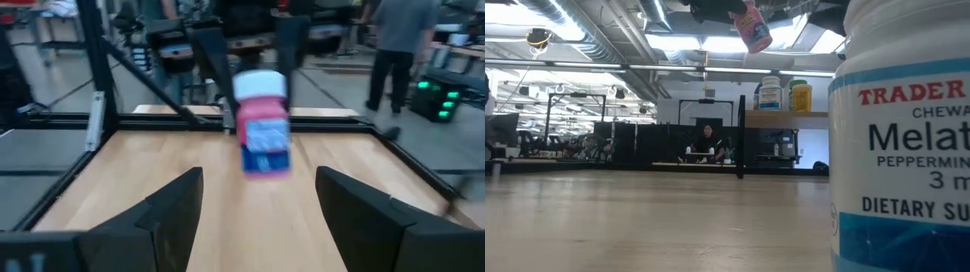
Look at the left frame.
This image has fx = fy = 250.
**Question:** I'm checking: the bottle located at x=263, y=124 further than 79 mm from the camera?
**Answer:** yes

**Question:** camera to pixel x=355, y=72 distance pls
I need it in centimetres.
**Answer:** 501 cm

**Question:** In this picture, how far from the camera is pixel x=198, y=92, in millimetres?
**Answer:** 3060 mm

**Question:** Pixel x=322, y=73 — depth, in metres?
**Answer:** 4.99 m

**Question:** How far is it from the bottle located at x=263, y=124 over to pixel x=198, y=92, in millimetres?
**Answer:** 2995 mm

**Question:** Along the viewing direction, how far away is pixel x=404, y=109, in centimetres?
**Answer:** 334 cm

